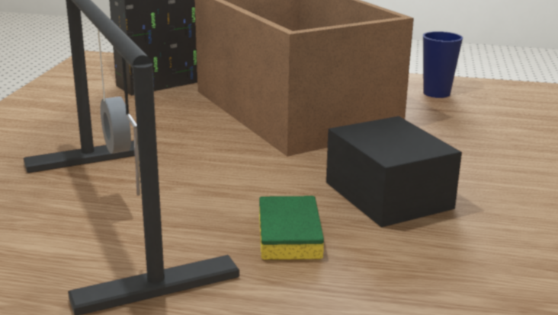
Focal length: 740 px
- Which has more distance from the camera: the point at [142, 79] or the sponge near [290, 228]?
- The sponge near [290, 228].
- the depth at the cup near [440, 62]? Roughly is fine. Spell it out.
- One hundred nineteen centimetres.
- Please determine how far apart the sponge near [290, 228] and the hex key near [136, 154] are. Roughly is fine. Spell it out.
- Eighteen centimetres.
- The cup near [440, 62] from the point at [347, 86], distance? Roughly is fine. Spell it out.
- Twenty-six centimetres.
